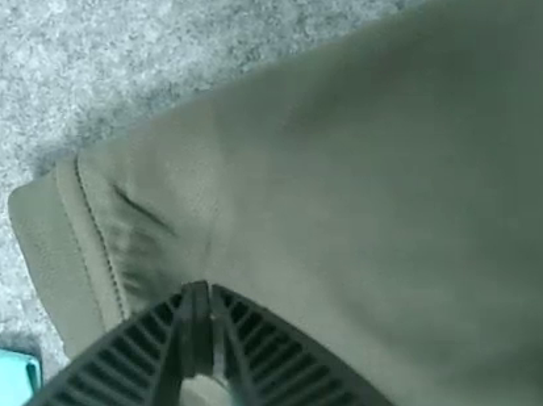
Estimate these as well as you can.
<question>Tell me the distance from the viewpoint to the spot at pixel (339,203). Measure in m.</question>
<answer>0.194m</answer>
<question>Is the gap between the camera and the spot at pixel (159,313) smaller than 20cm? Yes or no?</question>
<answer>yes</answer>
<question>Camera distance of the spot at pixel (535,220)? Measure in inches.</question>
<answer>7.6in</answer>
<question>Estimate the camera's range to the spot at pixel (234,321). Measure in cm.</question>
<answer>12.0cm</answer>
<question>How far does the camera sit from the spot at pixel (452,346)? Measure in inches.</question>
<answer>8.0in</answer>
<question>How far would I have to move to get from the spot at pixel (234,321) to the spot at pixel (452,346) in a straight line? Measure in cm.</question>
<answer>11.0cm</answer>
